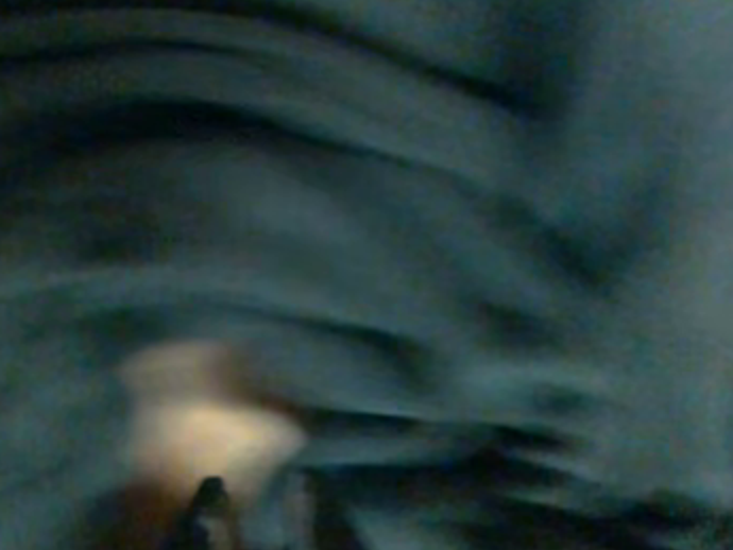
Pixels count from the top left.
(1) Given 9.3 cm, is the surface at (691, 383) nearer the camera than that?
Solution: nope
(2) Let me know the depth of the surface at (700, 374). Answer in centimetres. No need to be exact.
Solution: roughly 20 cm
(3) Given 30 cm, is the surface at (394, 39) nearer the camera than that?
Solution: yep
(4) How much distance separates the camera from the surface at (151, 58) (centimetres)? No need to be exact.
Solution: roughly 17 cm
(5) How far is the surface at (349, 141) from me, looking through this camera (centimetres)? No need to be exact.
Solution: roughly 18 cm
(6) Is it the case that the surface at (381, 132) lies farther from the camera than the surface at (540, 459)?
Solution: nope
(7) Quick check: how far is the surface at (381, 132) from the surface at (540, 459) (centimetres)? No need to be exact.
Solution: roughly 10 cm
